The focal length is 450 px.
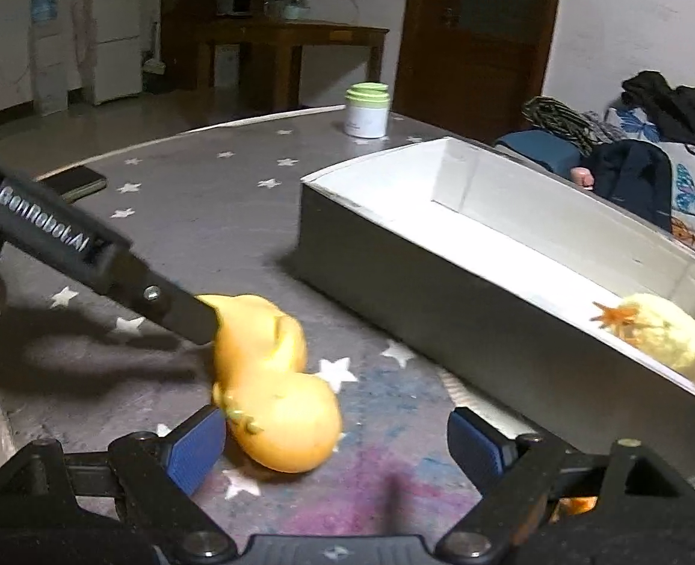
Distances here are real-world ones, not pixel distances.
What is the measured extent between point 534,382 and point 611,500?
0.16 m

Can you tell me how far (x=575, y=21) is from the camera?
62.74 inches

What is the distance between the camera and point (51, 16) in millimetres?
2927

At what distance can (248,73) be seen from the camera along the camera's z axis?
3566 millimetres

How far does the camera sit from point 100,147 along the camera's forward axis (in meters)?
2.54

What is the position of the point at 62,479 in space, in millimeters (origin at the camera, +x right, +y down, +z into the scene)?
(-52, 35, 64)

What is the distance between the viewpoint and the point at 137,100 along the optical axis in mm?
3648

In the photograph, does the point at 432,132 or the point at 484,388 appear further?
the point at 432,132

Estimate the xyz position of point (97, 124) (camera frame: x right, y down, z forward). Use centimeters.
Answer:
(-195.9, -127.4, 299.7)

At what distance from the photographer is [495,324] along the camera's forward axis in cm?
21.6

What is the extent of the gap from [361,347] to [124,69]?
4.42 metres

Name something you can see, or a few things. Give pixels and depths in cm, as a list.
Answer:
- yellow toy (270, 376): 17.7 cm
- green-lidded jar (366, 110): 60.0 cm
- grey box (456, 285): 22.1 cm
- fluffy yellow chick (654, 330): 21.8 cm

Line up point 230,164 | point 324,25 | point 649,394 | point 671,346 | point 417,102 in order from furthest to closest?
1. point 417,102
2. point 324,25
3. point 230,164
4. point 671,346
5. point 649,394

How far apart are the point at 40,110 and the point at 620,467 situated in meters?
4.68

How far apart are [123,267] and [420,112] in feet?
8.60

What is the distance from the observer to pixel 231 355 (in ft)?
0.61

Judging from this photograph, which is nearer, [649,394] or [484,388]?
[649,394]

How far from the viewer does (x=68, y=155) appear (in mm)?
2432
